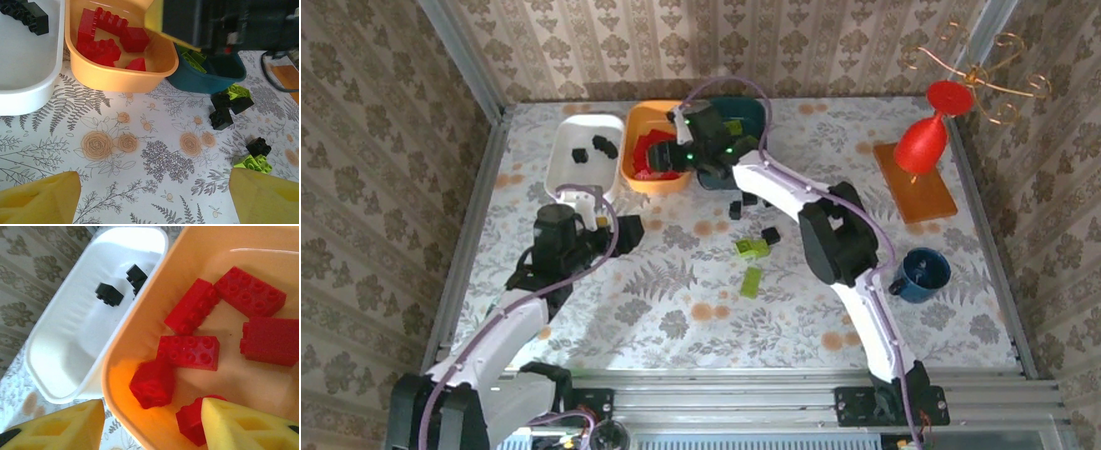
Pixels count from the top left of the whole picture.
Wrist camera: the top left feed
What is the fingertip distance to the teal tray @ (x=205, y=79) in cm?
=> 24.9cm
How much does the wrist need to advance for the fingertips to be even with the loose green lego @ (x=238, y=91) in cm?
=> 31.1cm
Is the loose green lego @ (x=238, y=91) sitting left or right of the fingertips?
=> Right
